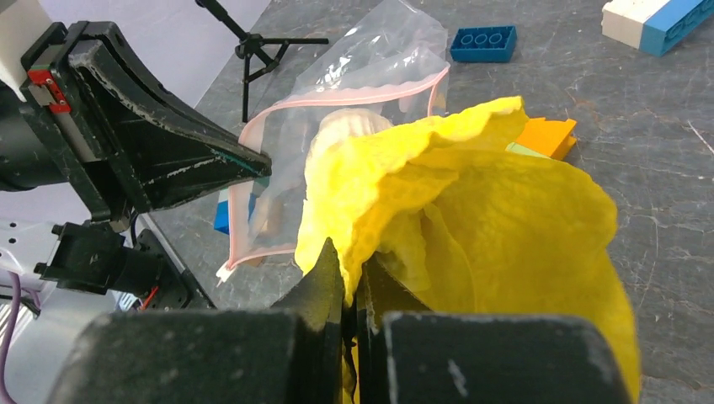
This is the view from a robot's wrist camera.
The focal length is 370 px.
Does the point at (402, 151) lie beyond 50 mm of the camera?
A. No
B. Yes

B. Yes

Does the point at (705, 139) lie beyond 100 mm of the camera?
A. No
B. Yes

B. Yes

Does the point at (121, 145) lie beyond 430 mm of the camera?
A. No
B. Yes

A. No

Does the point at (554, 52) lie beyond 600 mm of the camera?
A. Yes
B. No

B. No

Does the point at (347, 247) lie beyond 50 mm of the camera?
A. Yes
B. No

A. Yes

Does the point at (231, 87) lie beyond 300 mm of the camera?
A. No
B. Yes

B. Yes

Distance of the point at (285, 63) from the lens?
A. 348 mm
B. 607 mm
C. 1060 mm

B. 607 mm

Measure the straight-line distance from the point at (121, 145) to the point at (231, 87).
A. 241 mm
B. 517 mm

B. 517 mm

